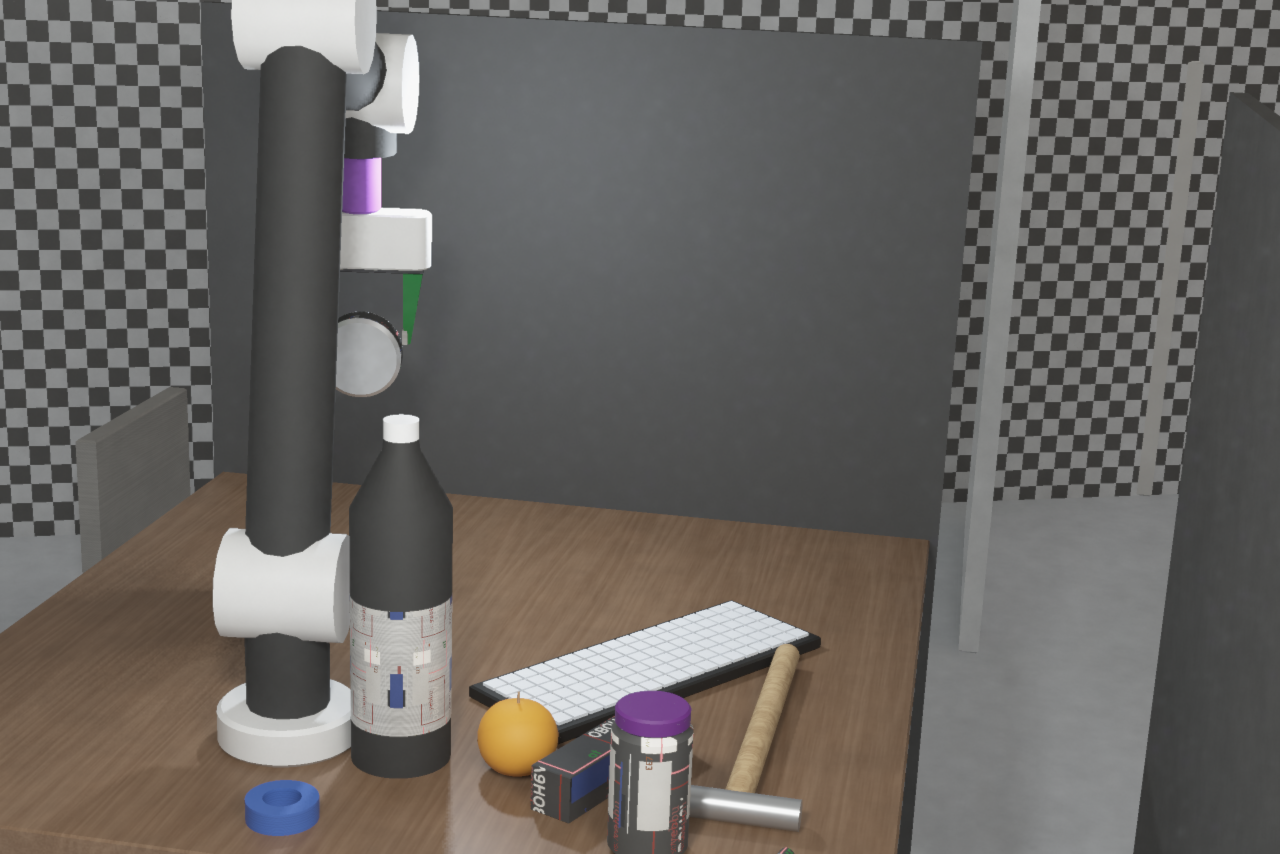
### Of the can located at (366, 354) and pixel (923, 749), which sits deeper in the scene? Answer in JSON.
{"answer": "pixel (923, 749)"}

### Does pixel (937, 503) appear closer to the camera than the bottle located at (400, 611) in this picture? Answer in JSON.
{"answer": false}

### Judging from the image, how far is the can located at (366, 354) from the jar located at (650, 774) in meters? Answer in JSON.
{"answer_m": 0.64}

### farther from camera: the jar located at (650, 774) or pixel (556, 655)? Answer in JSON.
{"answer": "pixel (556, 655)"}

